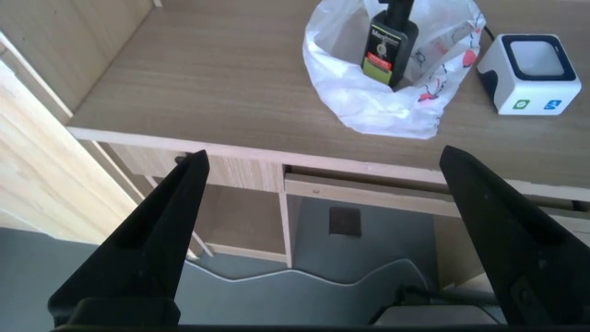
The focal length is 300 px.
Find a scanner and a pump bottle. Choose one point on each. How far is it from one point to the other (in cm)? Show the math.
Scanner: at (530, 75), depth ~ 42.7 cm
Pump bottle: at (388, 46), depth ~ 43.1 cm
Gap across the image ~ 20.6 cm
Depth gap = 43.1 - 42.7 = 0.4 cm
Straight-line distance = sqrt(gap across the image**2 + depth gap**2) = sqrt(20.6**2 + 0.4**2) = 20.6 cm
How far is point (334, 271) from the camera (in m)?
1.04
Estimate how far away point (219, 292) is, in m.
1.00
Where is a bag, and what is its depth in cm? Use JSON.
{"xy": [370, 93], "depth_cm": 38.3}
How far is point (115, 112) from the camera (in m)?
0.45
